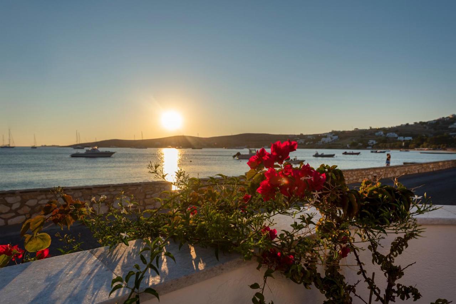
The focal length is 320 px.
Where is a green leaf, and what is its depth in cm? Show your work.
Location: (37, 242)
Edges: (24, 245), (50, 239)
Size in the image = sqrt((50 - 24)^2 + (245 - 239)^2) = 27 px
True size: about 7.6 cm
Distance from the camera = focal length * true size / size in the image = 320 * 7.6 / 27 = 90.1 cm
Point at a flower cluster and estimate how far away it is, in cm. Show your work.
Location: (285, 174)
Edges: (250, 157), (321, 188)
Size in the image = sqrt((321 - 250)^2 + (188 - 157)^2) = 77 px
True size: about 20.6 cm
Distance from the camera = focal length * true size / size in the image = 320 * 20.6 / 77 = 85.6 cm
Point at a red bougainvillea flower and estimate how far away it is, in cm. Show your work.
Location: (283, 150)
Edges: (273, 156), (296, 141)
Size in the image = sqrt((296 - 273)^2 + (156 - 141)^2) = 27 px
True size: about 8.2 cm
Distance from the camera = focal length * true size / size in the image = 320 * 8.2 / 27 = 97.2 cm
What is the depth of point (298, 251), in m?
0.90
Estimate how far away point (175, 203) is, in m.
0.95
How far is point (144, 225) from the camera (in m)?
0.99
